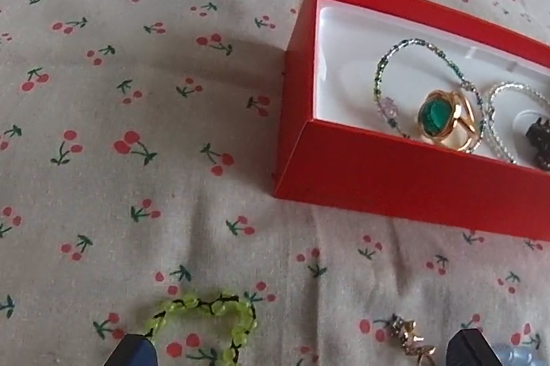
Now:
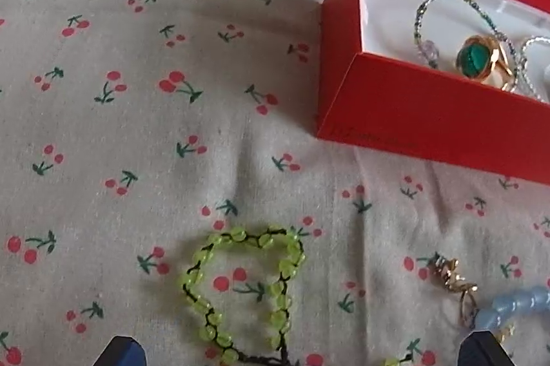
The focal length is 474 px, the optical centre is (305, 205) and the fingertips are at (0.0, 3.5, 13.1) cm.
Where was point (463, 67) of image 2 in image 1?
[425, 125]
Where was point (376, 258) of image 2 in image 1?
[330, 323]
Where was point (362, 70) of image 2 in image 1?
[314, 136]
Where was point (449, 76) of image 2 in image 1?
[405, 140]
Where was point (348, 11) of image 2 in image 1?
[304, 71]
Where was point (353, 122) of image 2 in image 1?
[309, 184]
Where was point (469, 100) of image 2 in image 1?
[427, 162]
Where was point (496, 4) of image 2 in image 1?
[465, 50]
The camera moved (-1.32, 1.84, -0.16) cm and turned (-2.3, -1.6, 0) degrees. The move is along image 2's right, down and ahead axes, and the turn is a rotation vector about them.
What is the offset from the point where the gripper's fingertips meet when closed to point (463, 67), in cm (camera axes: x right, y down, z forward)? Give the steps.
Same point in image 1: (425, 125)
Lens distortion: too large to triangulate
Estimated depth ≈ 19.3 cm
Right of the camera ≈ 6.9 cm
Down from the camera ≈ -6.0 cm
Offset = (right, down, depth) - fingertips = (6.9, -6.0, 19.3) - (0.0, 3.5, 13.1) = (6.9, -9.5, 6.2) cm
Would closing now pinch that exact spot? no
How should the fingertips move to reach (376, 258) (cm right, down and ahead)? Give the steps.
Same point in image 1: (330, 323)
Lens distortion: small
Corrected for the turn = (330, 323) rotated by (2.3, 1.6, 0) degrees = (343, 303)
Disparity in y = 303 - 258 = 45 px
Pixels from centre = 303 - 205 = 98 px
Depth = (focal length · move down - pixels from centre · move ahead) / disparity = (474 · 1.84 - 98 · (-0.16)) / 45 = (872.16 - (-15.68)) / 45 = 887.84 / 45 = 19.7 cm
Right of the camera = (x - centre x) · depth / focal length = (376 - 305) · 19.7 / 474 = 3.0 cm
Down from the camera = (y - centre y) · depth / focal length = (258 - 205) · 19.7 / 474 = 2.2 cm
Offset = (right, down, depth) - fingertips = (3.0, 2.2, 19.7) - (0.0, 3.5, 13.1) = (3.0, -1.3, 6.6) cm
Would closing now pinch that exact spot? no
